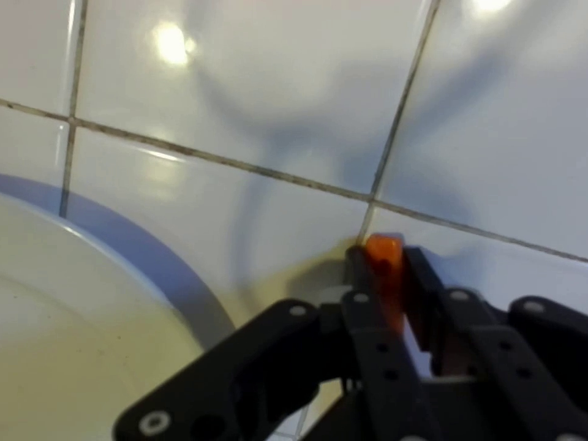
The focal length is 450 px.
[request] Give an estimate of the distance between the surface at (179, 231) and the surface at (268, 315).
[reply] Roughly 69 mm in a straight line.
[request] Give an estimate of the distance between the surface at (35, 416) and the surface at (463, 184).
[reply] Roughly 191 mm in a straight line.
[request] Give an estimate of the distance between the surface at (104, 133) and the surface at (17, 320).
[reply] Roughly 77 mm in a straight line.
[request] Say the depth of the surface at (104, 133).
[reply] It's 164 mm away.
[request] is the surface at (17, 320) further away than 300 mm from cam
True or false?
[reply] False
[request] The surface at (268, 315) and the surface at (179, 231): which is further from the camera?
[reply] My answer is the surface at (179, 231).
